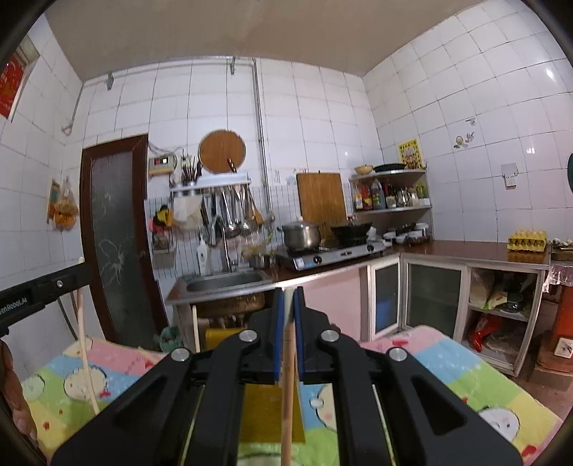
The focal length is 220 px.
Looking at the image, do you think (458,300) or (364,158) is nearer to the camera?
(458,300)

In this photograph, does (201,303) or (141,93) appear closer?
(201,303)

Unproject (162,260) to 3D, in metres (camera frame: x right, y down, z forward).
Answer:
(-0.906, 0.178, 1.413)

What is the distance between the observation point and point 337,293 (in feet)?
4.289

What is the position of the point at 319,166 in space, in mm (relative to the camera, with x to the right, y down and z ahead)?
(284, -604, 1848)

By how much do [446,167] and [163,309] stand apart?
8.304 feet

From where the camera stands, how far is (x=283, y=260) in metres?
1.395

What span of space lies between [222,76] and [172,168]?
3.171ft

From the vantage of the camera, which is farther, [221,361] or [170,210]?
[170,210]

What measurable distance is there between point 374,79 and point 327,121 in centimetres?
93.3

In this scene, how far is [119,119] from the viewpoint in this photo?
1.228 m

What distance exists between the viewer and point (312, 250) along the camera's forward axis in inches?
54.96

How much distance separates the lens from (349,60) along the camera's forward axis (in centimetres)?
173.4

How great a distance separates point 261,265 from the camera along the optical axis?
1.526 metres

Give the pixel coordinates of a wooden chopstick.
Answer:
(286,412)

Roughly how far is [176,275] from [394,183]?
199.1 cm

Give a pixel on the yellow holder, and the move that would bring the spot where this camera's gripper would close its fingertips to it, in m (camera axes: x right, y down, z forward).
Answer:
(265, 412), offset (-0.028, 0.177, 0.074)

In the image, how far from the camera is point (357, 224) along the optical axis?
146.1 cm

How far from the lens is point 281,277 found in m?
1.214
